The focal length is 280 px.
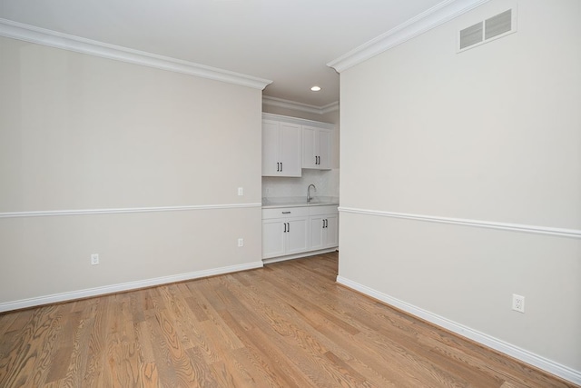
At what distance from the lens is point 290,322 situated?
8.27 feet

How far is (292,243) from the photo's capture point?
181 inches

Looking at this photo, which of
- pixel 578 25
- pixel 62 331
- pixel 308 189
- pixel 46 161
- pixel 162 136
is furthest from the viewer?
pixel 308 189

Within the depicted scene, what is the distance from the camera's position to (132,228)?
3.27 metres

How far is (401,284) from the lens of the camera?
2.79 meters

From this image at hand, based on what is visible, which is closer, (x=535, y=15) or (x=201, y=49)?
(x=535, y=15)

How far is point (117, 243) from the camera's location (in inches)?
126

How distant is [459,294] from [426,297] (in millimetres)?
324

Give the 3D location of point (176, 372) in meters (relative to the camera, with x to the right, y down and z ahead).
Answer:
(-0.76, 1.19, 1.85)

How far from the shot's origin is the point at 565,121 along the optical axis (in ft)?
5.77

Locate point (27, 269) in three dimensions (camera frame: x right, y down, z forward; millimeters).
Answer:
(-2636, 756, 2768)

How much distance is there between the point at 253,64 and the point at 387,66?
164 cm

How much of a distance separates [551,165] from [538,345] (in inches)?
48.2

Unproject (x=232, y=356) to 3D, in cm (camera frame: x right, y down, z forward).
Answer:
(-42, 119, 202)

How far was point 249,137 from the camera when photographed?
161 inches

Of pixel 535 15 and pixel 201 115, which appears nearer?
pixel 535 15

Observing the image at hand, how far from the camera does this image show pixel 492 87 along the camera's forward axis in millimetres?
2096

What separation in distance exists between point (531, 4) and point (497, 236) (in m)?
1.63

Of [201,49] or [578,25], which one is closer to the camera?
[578,25]

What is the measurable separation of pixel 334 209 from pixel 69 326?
3930 mm

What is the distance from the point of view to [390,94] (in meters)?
2.89

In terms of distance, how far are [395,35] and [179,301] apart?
11.6 ft

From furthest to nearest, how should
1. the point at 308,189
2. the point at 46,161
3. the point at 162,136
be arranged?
the point at 308,189 → the point at 162,136 → the point at 46,161
